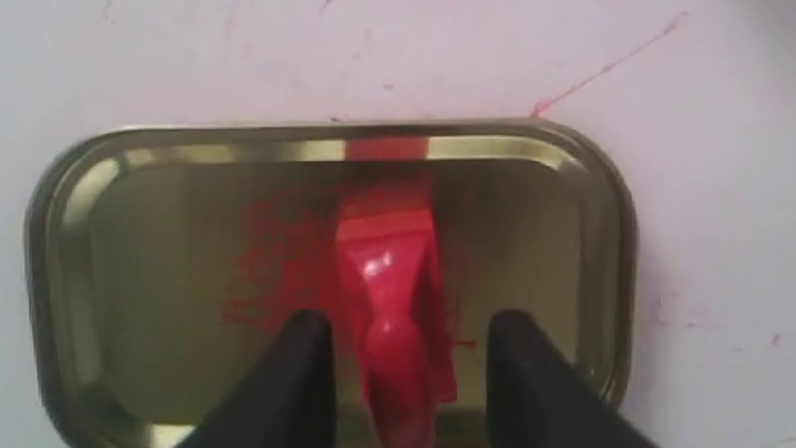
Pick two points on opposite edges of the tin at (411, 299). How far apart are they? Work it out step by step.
Physical size ≈ 14.1 cm
Edges: (31, 308), (632, 294)
Apparent size = √((632 - 31)² + (308 - 294)²) = 601 px
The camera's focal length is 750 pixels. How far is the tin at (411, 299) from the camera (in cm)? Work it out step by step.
Distance from the camera = focal length × physical size / apparent size = 750 × 14.1 / 601 = 17.6 cm
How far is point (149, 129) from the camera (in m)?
0.172
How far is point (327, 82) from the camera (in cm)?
17.4
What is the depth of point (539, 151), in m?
0.175
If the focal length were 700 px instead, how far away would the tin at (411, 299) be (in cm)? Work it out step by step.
Distance from the camera = focal length × physical size / apparent size = 700 × 14.1 / 601 = 16.4 cm
